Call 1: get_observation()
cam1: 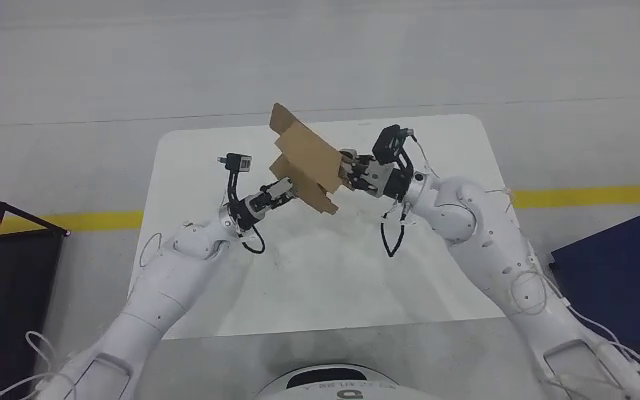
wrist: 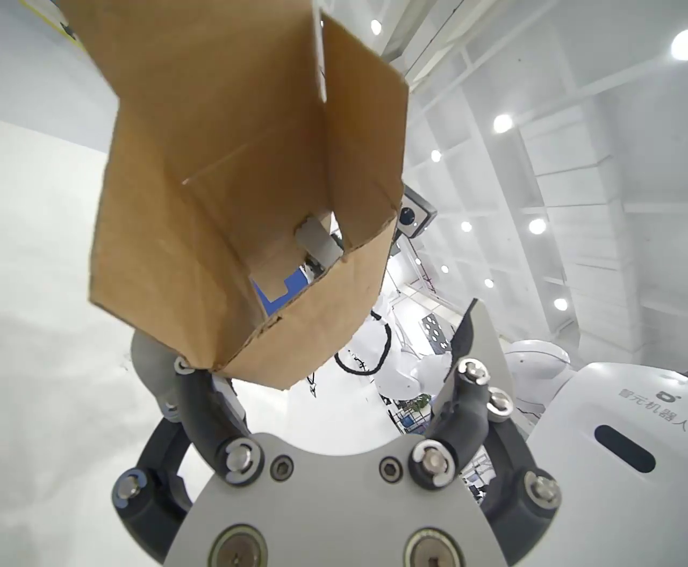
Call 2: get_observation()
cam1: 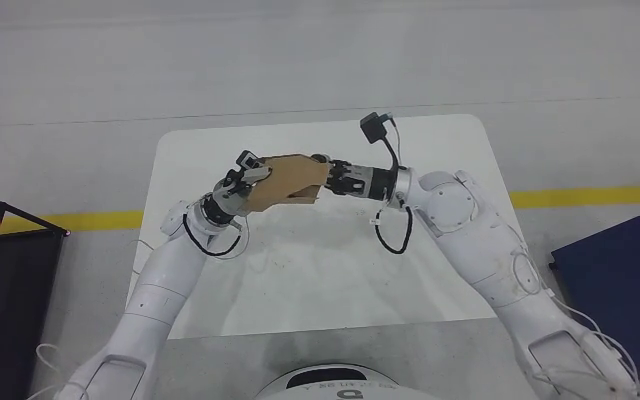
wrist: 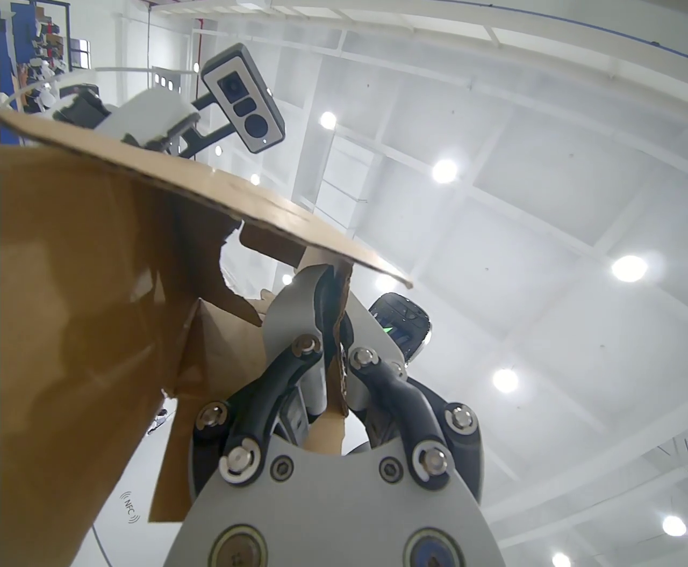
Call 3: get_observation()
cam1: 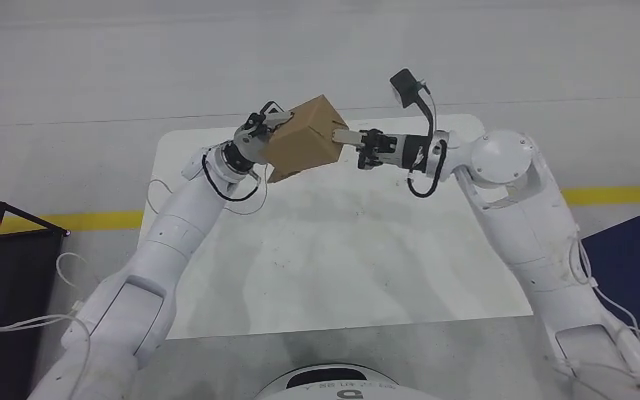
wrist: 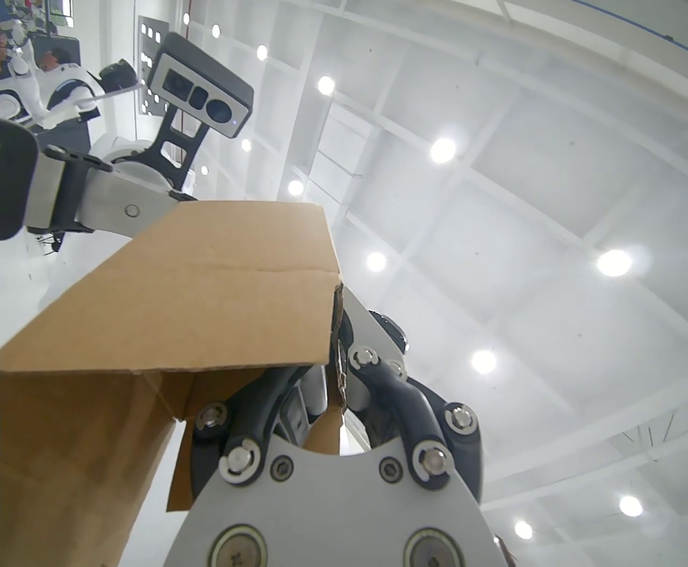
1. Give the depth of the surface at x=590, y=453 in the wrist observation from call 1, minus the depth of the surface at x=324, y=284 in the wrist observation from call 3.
0.20 meters
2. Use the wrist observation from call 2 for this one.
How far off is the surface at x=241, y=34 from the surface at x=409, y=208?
about 8.87 meters
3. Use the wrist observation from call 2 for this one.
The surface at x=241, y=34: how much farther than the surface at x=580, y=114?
about 3.86 meters
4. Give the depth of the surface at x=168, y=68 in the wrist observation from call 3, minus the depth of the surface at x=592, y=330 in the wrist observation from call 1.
-7.35 meters
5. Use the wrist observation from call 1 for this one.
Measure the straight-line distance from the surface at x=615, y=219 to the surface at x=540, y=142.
about 2.76 meters
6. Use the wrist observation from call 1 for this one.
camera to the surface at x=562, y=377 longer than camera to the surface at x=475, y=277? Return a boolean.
false
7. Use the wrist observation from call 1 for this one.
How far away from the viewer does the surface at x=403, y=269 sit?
about 10.05 meters
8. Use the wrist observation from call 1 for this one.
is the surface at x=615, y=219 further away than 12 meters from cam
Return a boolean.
false
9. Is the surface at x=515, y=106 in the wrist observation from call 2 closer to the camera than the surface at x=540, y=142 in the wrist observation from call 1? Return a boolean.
true
